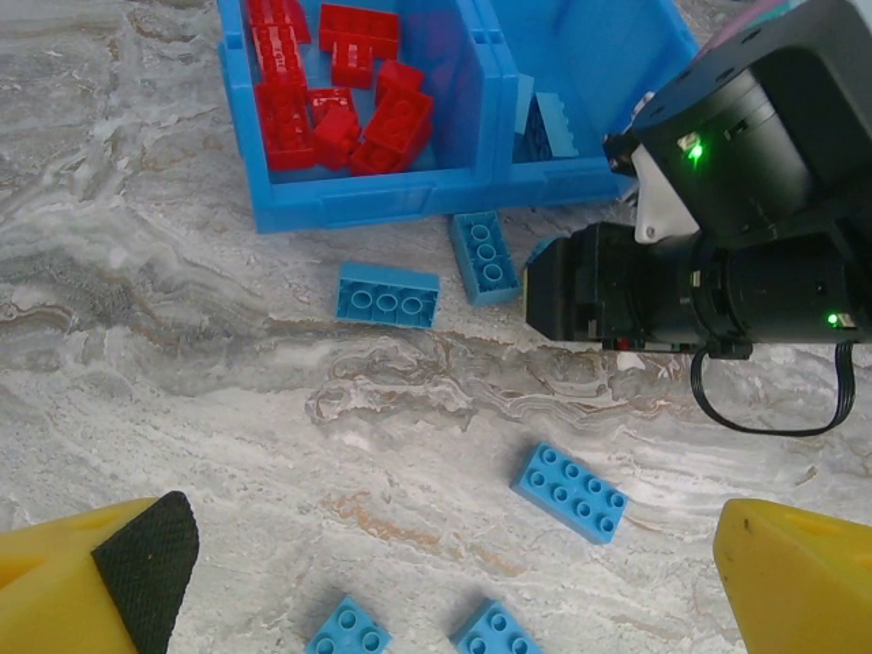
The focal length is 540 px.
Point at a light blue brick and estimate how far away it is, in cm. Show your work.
Pixel: (488, 273)
Edges: (471, 215), (498, 303)
Span in the image = √((498 − 471)² + (303 − 215)²) = 92 px
Real span ≈ 6.7 cm
Depth = focal length × real span ÷ span in the image = 540 × 6.7 ÷ 92 = 39.3 cm
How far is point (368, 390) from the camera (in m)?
0.340
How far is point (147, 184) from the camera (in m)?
0.367
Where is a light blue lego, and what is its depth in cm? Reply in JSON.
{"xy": [349, 632], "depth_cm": 26.9}
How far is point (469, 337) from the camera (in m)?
0.368
